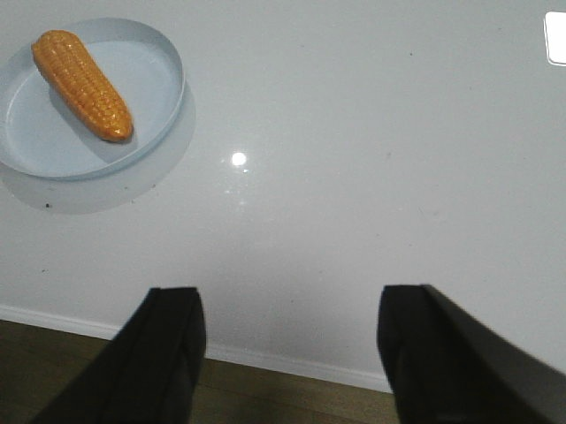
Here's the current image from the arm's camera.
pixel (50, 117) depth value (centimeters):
41
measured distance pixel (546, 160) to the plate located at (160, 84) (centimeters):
35
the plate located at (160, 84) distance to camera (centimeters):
42
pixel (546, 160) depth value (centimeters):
36
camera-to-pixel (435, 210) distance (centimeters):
35
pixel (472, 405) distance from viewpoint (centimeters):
8
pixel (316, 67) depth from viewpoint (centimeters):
42
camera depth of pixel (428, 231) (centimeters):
34
